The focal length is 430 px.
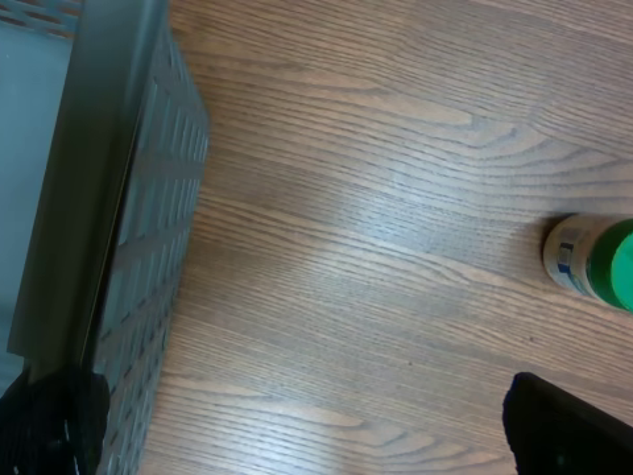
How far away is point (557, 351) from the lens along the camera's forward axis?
39.2 cm

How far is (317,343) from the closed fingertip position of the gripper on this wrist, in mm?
294

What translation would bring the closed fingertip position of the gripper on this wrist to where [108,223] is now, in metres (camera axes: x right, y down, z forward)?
(-0.046, -0.037, 0.006)

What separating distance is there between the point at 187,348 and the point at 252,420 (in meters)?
0.089

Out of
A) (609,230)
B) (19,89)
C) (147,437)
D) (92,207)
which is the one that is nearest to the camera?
(92,207)

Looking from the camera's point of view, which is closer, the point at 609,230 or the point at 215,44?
the point at 609,230

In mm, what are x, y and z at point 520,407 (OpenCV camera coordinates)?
(43, 36, 91)

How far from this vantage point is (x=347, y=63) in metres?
0.356

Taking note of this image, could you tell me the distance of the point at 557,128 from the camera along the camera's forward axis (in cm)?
36.9

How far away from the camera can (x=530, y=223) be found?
14.84 inches

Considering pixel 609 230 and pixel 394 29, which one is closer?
pixel 609 230

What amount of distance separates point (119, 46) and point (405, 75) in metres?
0.303

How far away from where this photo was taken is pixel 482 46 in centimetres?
35.8

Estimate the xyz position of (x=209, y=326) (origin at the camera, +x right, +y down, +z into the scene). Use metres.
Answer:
(-0.096, 0.079, 0.377)

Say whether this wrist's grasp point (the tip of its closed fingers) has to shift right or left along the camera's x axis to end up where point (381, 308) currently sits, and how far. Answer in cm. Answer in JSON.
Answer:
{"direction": "right", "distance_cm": 6.1}

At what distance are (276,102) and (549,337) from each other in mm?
318

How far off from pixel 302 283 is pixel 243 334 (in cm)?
7.1

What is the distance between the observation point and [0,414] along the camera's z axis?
6.7 centimetres

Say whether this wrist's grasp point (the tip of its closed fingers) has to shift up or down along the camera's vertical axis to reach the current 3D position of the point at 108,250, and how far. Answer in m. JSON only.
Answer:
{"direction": "up", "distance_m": 0.031}

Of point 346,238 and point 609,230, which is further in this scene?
point 346,238

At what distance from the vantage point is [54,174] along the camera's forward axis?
97mm

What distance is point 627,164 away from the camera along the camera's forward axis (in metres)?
0.374

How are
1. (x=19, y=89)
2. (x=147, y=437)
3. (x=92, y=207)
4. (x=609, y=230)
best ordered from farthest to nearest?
(x=147, y=437)
(x=19, y=89)
(x=609, y=230)
(x=92, y=207)

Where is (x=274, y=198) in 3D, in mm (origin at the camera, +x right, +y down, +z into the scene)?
(-36, -33, 366)

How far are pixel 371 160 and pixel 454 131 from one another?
7.4 cm

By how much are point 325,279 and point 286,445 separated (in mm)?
161

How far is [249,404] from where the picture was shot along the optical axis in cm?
38.8
